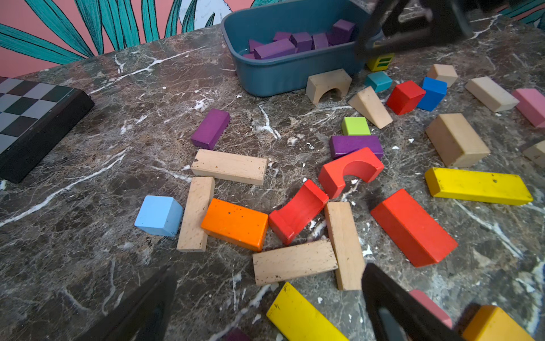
For a person standing where the camera is and facing the same way, which hand, right or left, is nearer to the long yellow bar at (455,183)? -> right
For someone standing opposite the camera and facing it, is the orange block at (239,225) to their left or right of the long yellow bar? -> right
If I widen the canvas only on the side where the light blue cube at (161,211) lies relative to the gripper, do I extend the left or right edge? -> left
After the wrist spins the camera 180 degrees about its viewing axis, where does the light blue cube at (161,211) appear, right or left? -> right
